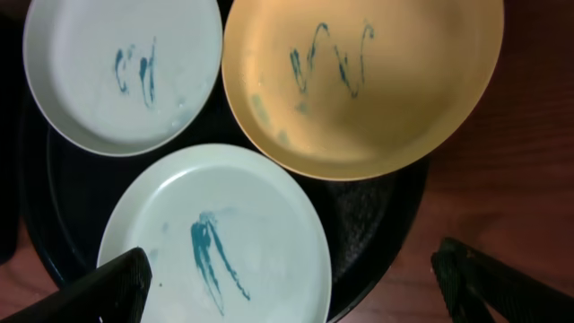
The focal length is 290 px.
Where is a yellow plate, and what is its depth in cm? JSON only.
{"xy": [357, 75], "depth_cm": 21.7}
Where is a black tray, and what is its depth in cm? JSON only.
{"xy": [74, 182], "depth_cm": 27.6}
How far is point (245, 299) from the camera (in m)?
0.217
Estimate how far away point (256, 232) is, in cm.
22.3
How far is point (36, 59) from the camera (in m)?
0.256
